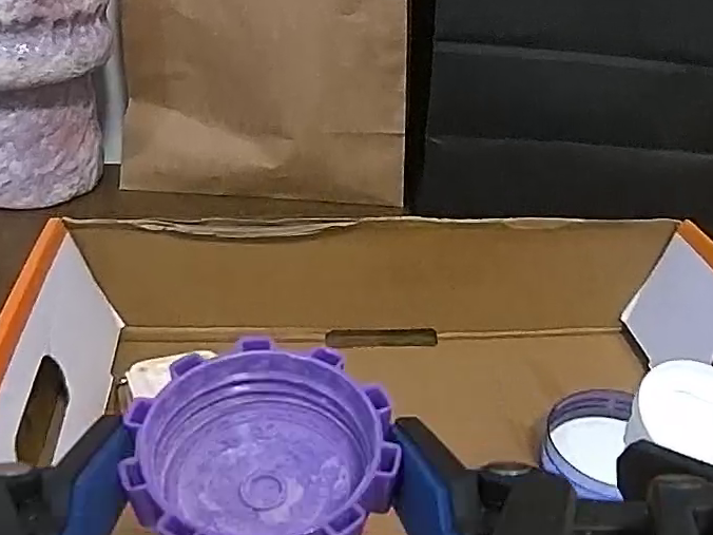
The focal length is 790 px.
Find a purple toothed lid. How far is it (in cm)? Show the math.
Position in the image: (257, 461)
Edge pixels: (136, 434), (392, 494)
Size in pixels = √((392 - 136)² + (494 - 434)²) = 263 px
Physical size ≈ 4.9 cm
Distance from the camera = focal length × physical size / size in pixels = 790 × 4.9 / 263 = 14.7 cm
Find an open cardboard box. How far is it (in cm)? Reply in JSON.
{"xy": [354, 264], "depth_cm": 39.3}
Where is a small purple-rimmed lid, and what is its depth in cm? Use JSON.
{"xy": [585, 443], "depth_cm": 32.8}
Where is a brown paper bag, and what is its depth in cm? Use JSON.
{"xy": [263, 12], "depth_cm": 52.8}
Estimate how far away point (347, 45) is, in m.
0.528
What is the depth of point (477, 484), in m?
0.113
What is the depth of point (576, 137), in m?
0.505
